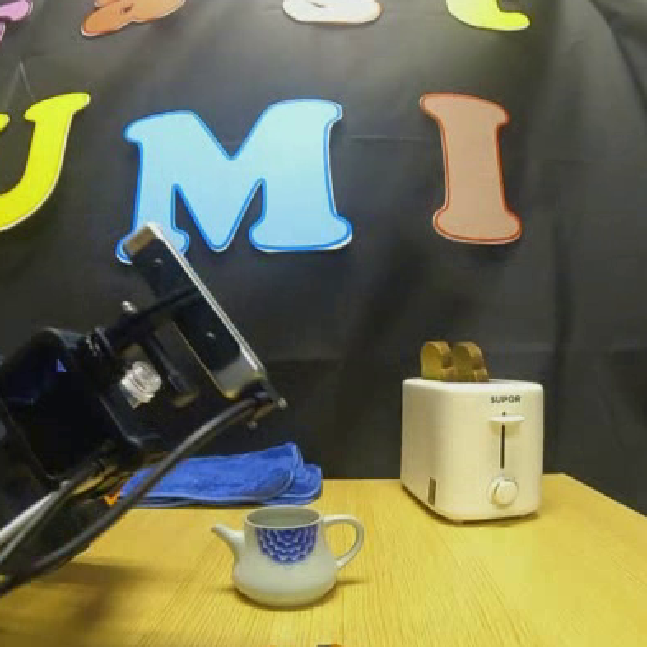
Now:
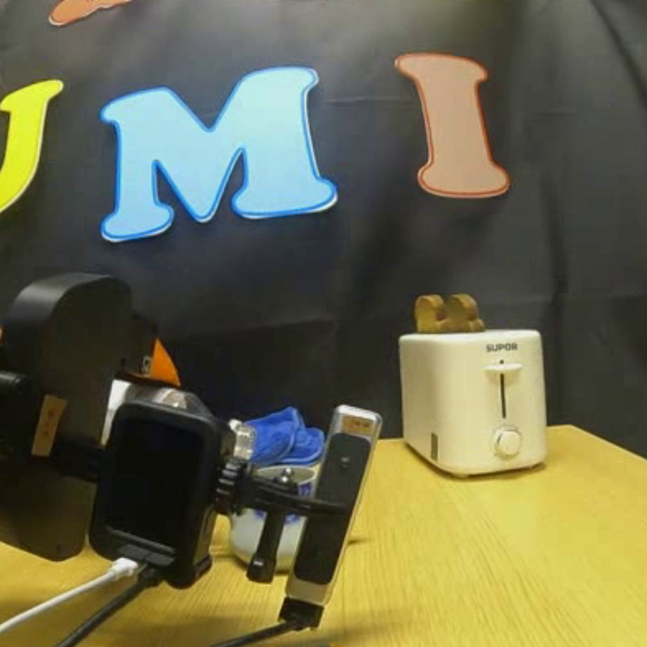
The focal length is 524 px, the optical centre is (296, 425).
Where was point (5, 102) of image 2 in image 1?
[31, 111]
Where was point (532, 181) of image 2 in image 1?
[544, 229]
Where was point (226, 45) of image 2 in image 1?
[254, 71]
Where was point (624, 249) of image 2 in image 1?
[630, 302]
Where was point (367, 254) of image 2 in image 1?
[377, 295]
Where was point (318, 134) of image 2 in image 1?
[338, 170]
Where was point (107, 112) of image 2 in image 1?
[132, 131]
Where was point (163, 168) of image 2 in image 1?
[183, 193]
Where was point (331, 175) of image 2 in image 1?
[348, 213]
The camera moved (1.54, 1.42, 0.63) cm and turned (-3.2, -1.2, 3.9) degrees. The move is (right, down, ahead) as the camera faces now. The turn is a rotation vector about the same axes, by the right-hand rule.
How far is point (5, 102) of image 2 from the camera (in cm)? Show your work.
Match in image 1: (31, 111)
Lens distortion: too large to triangulate
Estimated depth: about 65.8 cm
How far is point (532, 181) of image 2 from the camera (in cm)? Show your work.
Match in image 1: (544, 229)
Lens distortion: too large to triangulate
Estimated depth: about 67.8 cm
